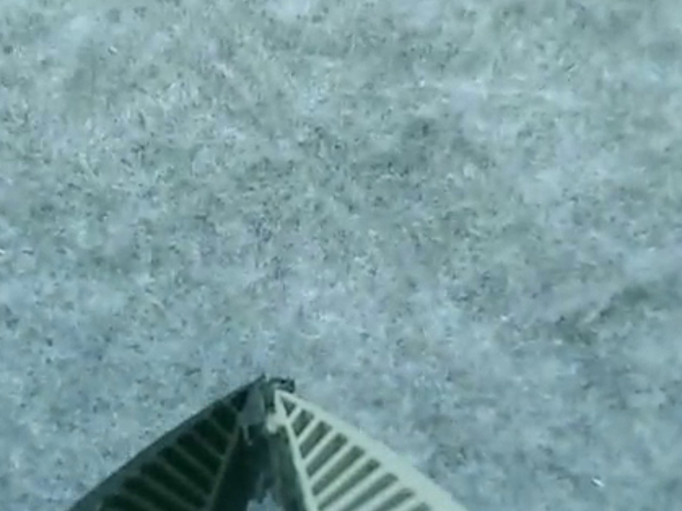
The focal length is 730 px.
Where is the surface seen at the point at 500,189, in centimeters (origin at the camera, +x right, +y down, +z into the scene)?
(3.0, -1.2, 14.0)

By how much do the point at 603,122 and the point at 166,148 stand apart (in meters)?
0.082

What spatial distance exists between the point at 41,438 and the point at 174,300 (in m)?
0.036

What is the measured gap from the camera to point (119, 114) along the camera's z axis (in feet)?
0.465

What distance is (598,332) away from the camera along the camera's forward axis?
13.6cm

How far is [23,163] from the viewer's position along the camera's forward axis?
140 millimetres

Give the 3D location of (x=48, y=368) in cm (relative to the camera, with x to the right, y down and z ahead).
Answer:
(-5.5, 2.1, 13.4)

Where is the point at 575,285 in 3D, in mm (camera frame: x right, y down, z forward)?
(43, 6, 137)

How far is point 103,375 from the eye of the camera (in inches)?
5.28

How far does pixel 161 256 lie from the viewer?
13.8 cm

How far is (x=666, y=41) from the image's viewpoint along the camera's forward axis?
14.5 centimetres

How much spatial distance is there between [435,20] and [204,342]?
0.076 meters

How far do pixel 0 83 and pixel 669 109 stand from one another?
0.128 meters

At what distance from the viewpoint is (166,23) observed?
144 mm

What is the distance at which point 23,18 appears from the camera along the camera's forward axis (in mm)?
145

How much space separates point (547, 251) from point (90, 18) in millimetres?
99

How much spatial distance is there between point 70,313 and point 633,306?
0.104 meters

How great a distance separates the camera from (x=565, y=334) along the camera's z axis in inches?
5.35
